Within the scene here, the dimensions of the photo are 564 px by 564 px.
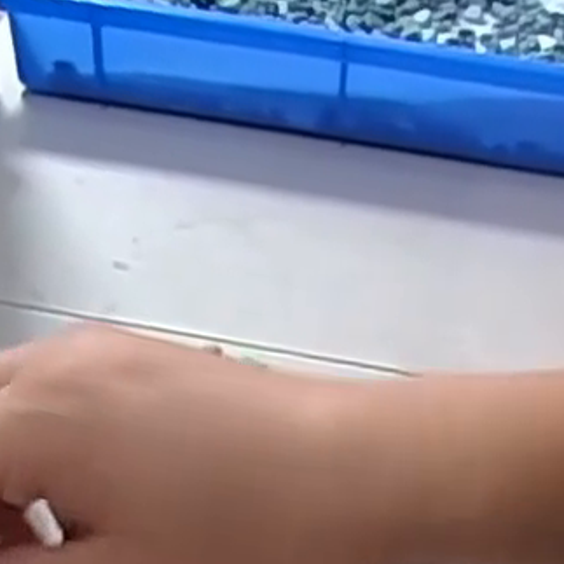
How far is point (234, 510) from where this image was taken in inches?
9.93

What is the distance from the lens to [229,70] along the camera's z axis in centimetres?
57.2

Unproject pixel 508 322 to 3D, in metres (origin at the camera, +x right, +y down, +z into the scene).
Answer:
(0.094, 0.017, 0.483)

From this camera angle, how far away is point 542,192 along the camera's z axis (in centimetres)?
57.2

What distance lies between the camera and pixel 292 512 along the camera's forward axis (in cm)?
25.6

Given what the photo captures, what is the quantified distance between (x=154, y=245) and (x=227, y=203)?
0.04 metres

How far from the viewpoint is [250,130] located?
23.23 inches

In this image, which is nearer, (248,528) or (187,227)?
(248,528)

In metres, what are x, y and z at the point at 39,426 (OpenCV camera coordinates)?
(-0.048, 0.029, 0.245)

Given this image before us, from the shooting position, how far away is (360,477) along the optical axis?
0.855 feet

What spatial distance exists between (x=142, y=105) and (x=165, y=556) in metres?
0.38

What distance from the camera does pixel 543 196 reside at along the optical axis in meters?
0.57

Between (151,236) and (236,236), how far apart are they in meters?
0.04

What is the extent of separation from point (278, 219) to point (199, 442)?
0.28 m

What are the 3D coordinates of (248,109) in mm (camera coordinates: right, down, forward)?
(-17, -87, 588)

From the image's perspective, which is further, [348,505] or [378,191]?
[378,191]

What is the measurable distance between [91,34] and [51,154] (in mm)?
61

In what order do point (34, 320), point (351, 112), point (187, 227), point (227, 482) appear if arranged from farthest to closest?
point (351, 112)
point (187, 227)
point (34, 320)
point (227, 482)

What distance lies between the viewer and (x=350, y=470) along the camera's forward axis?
259 millimetres

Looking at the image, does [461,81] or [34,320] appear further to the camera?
[461,81]

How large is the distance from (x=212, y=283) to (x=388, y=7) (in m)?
0.29

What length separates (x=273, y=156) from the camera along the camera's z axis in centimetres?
57.6

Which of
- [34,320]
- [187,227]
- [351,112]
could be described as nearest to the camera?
[34,320]
